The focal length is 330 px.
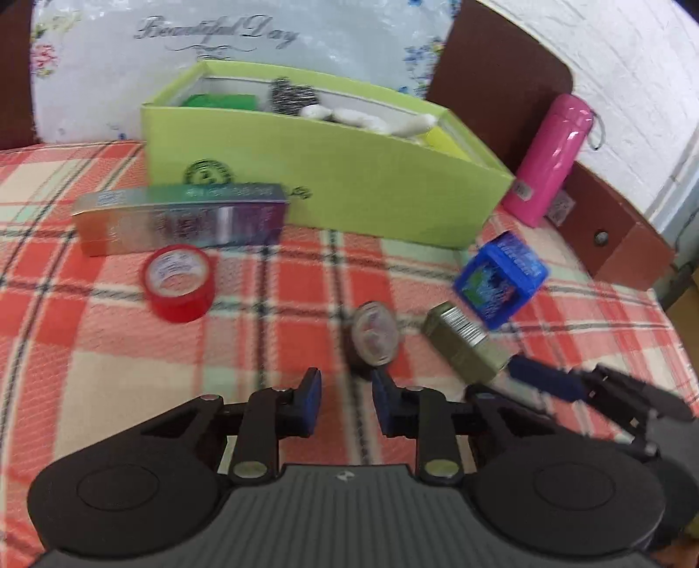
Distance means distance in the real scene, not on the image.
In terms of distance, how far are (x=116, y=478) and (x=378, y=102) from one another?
372mm

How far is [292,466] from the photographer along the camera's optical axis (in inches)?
2.41

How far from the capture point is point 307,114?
0.230 metres

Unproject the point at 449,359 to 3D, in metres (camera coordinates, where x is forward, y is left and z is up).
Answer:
(0.205, -0.070, -0.042)

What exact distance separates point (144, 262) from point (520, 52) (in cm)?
44.6

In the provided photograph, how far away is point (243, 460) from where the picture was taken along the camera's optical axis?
6.3 cm

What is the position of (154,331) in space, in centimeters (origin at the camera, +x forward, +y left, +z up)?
(16.0, 10.7, -2.0)

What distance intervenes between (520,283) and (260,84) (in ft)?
1.008

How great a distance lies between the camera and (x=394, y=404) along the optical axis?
0.103 metres

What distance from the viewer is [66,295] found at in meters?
0.150

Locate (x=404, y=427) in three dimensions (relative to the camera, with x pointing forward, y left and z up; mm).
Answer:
(97, -19, -42)

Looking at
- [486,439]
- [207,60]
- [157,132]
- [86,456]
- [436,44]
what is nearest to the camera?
[86,456]

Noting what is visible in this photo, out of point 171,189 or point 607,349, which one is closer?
point 171,189

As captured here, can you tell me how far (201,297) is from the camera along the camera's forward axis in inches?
6.65

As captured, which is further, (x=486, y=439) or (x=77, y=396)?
(x=77, y=396)

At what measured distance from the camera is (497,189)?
0.235 meters

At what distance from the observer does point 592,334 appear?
287mm

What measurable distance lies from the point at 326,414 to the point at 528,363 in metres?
0.141

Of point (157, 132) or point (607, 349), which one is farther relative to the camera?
point (607, 349)

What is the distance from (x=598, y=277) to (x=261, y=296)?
1.464 feet

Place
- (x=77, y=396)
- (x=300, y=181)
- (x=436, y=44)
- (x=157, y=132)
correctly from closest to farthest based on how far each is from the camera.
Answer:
(x=77, y=396) → (x=157, y=132) → (x=300, y=181) → (x=436, y=44)

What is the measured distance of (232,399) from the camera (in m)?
0.151

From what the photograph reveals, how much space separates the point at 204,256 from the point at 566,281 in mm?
385
